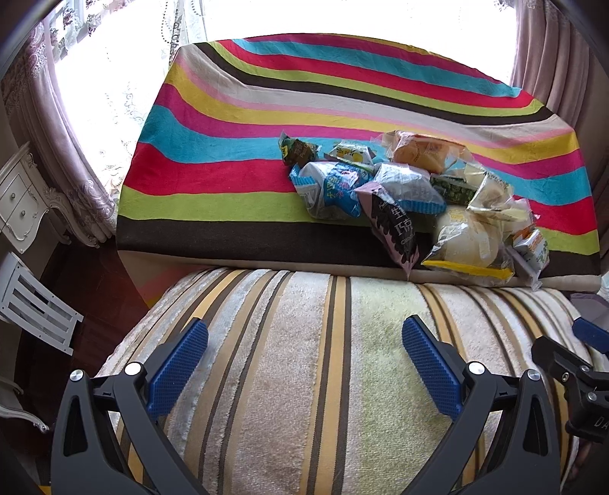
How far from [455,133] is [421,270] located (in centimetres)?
37.7

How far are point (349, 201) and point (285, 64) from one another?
0.47 m

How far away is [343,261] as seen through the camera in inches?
7.62

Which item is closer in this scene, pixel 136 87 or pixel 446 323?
pixel 446 323

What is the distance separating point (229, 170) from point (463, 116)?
1.742 ft

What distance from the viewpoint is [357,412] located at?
0.08m

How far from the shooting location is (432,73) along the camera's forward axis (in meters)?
0.42

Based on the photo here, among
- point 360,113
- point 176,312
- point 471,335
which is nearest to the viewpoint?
point 471,335

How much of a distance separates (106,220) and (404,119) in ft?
4.17

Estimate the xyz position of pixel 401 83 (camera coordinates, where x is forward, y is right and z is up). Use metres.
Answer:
(0.431, 0.234, 0.416)

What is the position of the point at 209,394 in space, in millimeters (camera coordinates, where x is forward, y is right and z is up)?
(86, -43, -64)

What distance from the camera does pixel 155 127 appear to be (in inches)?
9.95

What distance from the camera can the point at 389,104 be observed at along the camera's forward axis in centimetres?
40.0

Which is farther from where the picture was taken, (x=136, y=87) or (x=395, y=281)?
(x=136, y=87)

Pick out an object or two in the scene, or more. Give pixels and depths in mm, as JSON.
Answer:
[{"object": "chocolate pack", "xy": [396, 232], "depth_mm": 166}, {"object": "striped plush cushion", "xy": [305, 362], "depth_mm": 104}, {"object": "bright striped cloth", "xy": [228, 160], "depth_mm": 291}]

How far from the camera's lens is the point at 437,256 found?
161 mm

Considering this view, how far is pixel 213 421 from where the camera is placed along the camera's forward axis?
7.4 centimetres

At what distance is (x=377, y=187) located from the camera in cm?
18.2
